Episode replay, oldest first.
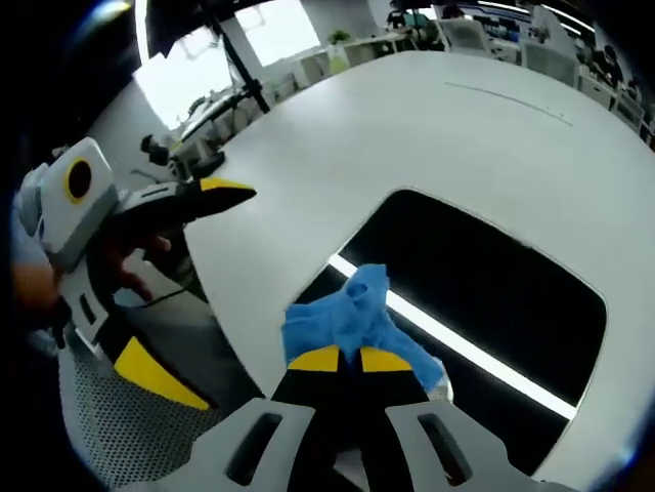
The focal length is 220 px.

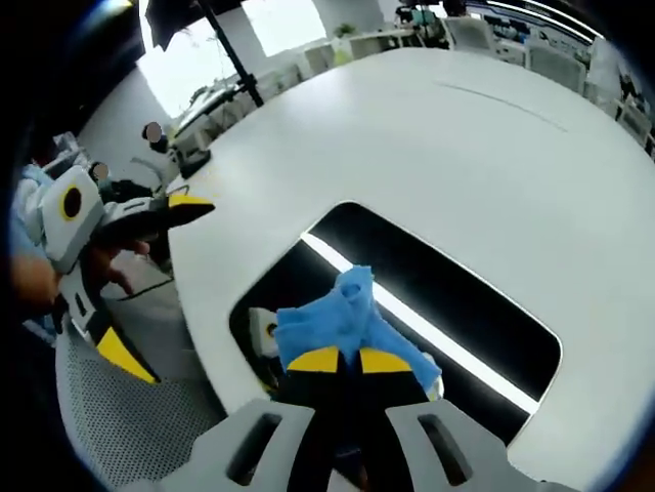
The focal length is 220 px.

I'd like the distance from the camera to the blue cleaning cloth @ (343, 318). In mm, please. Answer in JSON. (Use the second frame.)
{"value_mm": 114}
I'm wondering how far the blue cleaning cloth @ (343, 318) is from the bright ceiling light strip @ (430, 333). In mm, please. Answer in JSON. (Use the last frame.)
{"value_mm": 58}
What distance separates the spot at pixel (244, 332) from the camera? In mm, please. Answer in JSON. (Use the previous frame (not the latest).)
{"value_mm": 170}
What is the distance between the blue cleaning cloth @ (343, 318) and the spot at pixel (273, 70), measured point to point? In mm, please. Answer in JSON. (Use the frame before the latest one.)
{"value_mm": 4736}
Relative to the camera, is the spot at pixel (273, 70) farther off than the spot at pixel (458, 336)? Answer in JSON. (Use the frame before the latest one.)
{"value": true}
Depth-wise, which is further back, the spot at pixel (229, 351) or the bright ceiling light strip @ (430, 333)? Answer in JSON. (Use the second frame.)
{"value": "spot at pixel (229, 351)"}
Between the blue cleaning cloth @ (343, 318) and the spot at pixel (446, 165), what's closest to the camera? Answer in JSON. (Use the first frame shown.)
{"value": "blue cleaning cloth @ (343, 318)"}
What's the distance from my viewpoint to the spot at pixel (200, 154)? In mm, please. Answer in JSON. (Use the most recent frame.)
{"value_mm": 425}
